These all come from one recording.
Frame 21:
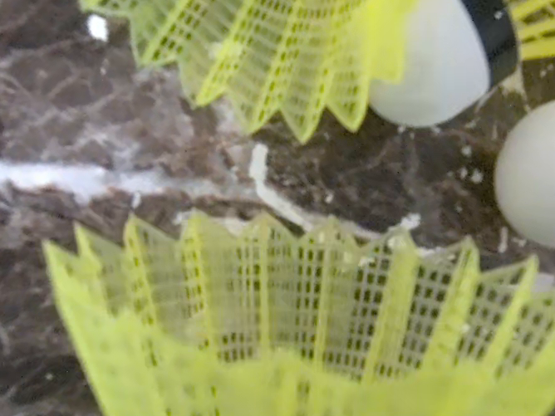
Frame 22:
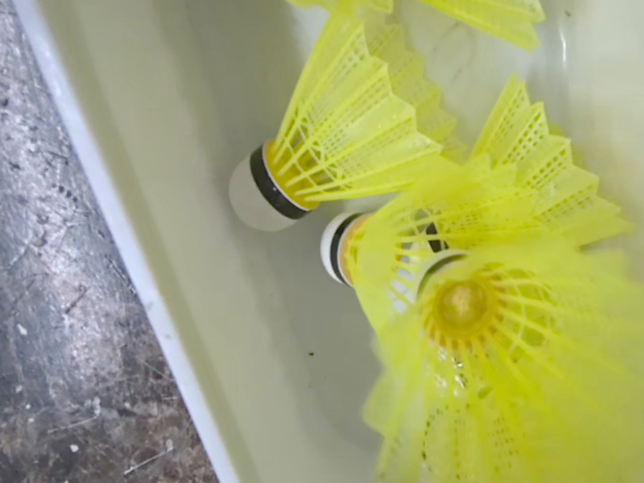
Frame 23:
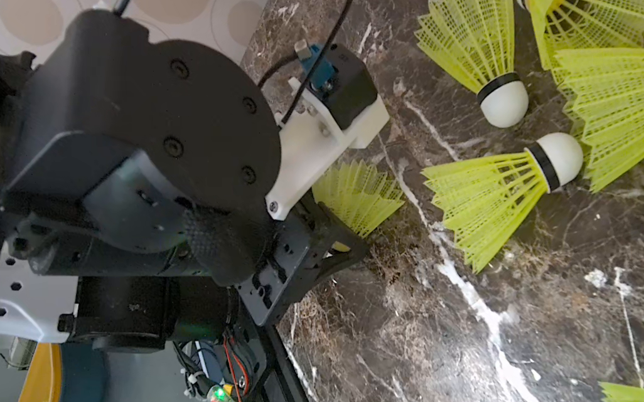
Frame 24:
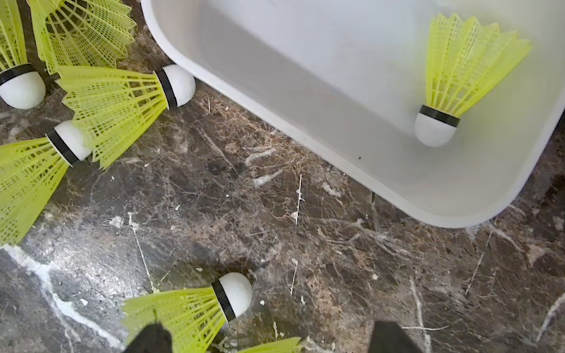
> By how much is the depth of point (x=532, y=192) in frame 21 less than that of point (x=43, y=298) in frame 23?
23.4 cm
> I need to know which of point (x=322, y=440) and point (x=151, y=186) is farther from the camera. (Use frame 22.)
Point (x=322, y=440)
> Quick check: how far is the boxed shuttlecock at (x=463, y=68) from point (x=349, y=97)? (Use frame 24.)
7.6 cm
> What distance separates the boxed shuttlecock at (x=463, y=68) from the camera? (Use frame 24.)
21.8 cm
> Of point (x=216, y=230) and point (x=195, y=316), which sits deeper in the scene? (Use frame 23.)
Point (x=195, y=316)
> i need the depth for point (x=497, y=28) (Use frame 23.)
23.9 cm
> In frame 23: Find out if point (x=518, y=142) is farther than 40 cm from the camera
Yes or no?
No
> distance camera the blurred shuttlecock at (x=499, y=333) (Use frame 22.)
13.9 cm
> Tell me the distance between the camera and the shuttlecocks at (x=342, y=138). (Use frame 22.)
14.2 cm
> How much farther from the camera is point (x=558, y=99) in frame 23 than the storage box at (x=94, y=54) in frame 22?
9.8 cm
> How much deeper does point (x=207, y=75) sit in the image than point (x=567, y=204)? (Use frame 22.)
4.6 cm
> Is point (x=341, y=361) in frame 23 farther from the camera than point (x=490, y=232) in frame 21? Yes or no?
Yes
